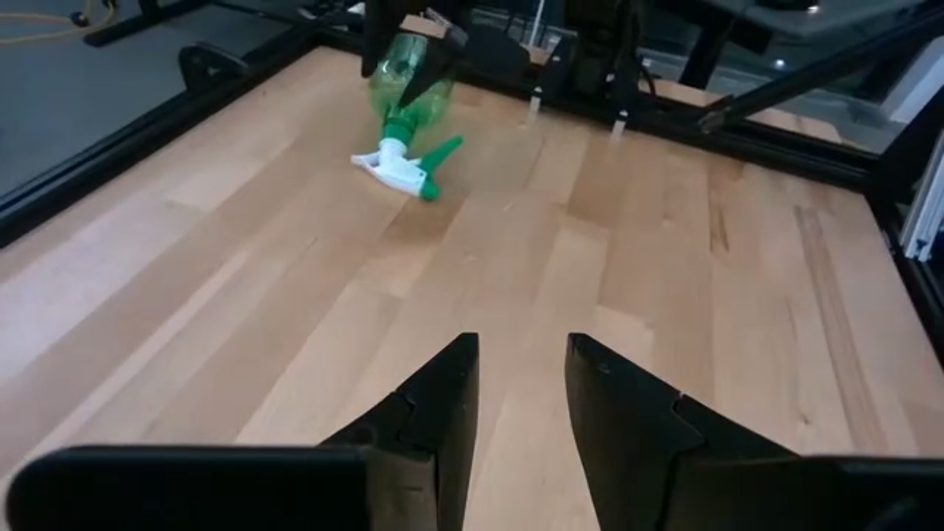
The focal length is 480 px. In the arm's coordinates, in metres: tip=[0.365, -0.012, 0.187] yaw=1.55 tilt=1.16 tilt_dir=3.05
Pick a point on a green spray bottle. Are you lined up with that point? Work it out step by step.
Green spray bottle: at (404, 174)
Spot straight below the gripper: below the picture
Error right in the picture ≈ -0.054 m
Error up in the picture ≈ 0.322 m
Picture right, in the arm's axes = (cos(yaw), sin(yaw)) = (cos(1.55), sin(1.55)) = (0.021, 1.000)
Picture up, in the arm's axes = (-sin(yaw), cos(yaw)) = (-1.000, 0.021)
Move = error right × picture right + error up × picture up = -0.054 × (0.021, 1.000) + 0.322 × (-1.000, 0.021) = (-0.323, -0.047) m
New position = tip + move = (0.365, -0.012) + (-0.323, -0.047) = (0.042, -0.059) m
Distance to move = √((-0.323)² + (-0.047)²) = 0.326 m
Lined up (within 0.02 m)? 0.326 ≥ 0.02, so no
